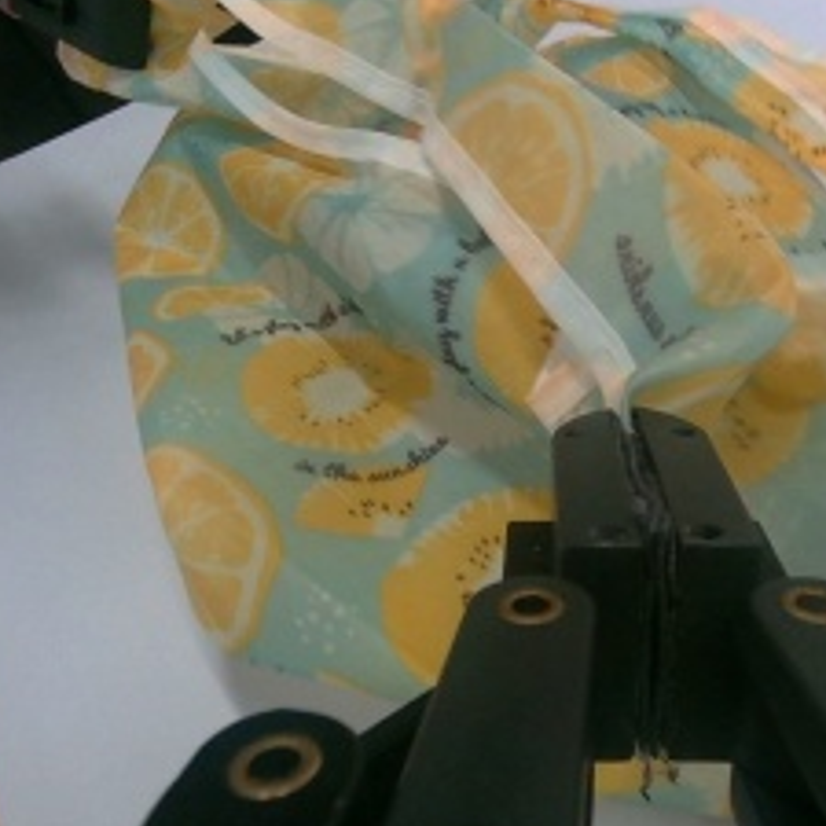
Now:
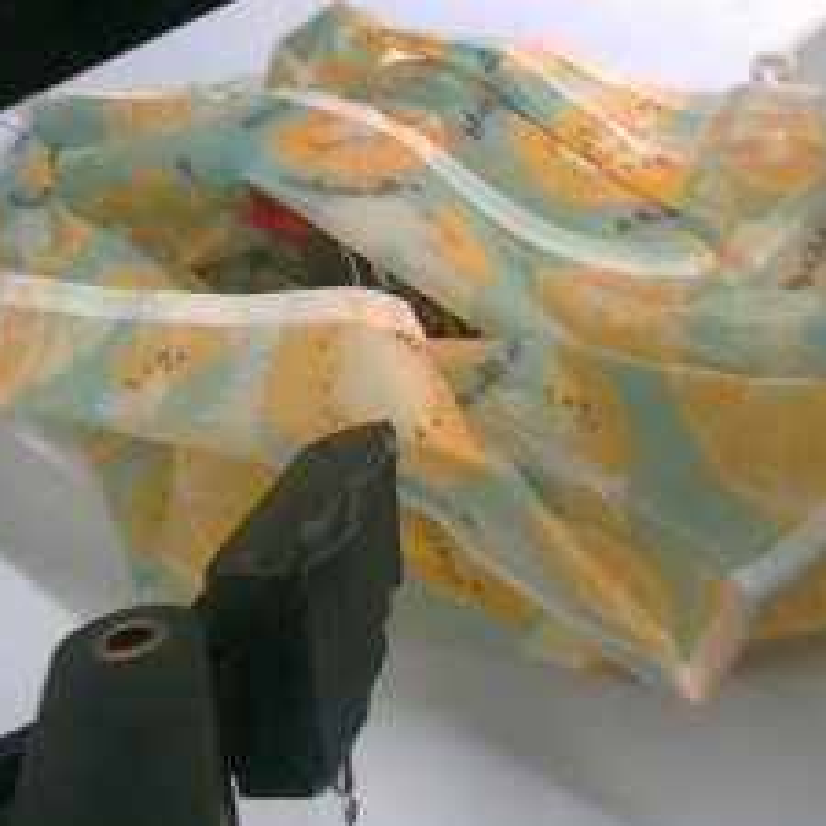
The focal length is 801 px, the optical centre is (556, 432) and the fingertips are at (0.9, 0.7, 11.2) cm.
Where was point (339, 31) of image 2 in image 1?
[510, 0]
